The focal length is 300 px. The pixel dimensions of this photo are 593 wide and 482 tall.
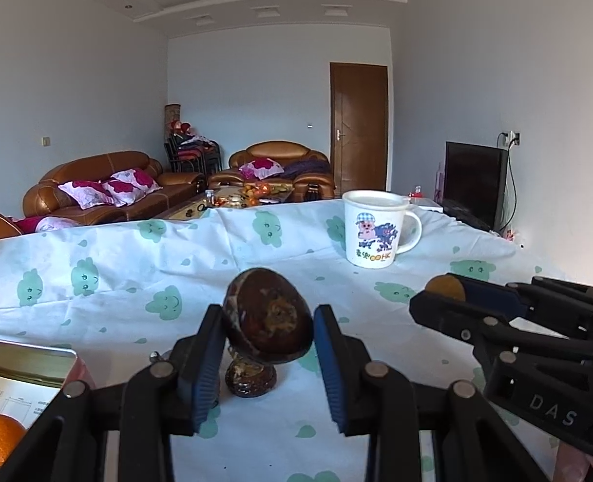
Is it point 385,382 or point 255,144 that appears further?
point 255,144

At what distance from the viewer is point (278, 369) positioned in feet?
0.748

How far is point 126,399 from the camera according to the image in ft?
0.193

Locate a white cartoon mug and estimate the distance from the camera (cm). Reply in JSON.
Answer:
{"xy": [375, 229], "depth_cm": 39.4}

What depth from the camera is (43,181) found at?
1.917m

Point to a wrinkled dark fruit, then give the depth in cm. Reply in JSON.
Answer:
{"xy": [251, 380], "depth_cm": 19.5}

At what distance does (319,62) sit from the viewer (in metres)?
3.869

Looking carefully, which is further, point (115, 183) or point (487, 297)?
point (115, 183)

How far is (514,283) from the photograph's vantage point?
5.40 inches

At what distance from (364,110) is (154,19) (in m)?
3.365

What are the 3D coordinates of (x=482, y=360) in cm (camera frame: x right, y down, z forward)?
(7.9, 4.9, 9.9)

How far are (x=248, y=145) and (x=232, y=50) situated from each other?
1.590 metres

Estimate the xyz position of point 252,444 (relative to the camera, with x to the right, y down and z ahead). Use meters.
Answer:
(-0.025, 0.133, 0.160)

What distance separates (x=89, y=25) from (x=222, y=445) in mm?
3947

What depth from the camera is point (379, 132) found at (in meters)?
4.164

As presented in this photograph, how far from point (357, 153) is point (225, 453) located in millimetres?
4486

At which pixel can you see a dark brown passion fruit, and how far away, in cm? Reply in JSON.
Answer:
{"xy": [267, 317], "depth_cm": 11.0}

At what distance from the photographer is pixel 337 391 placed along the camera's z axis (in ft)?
0.256

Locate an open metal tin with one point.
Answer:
[20, 356]

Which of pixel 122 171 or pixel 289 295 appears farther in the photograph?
pixel 122 171

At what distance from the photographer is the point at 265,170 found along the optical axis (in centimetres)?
351.1
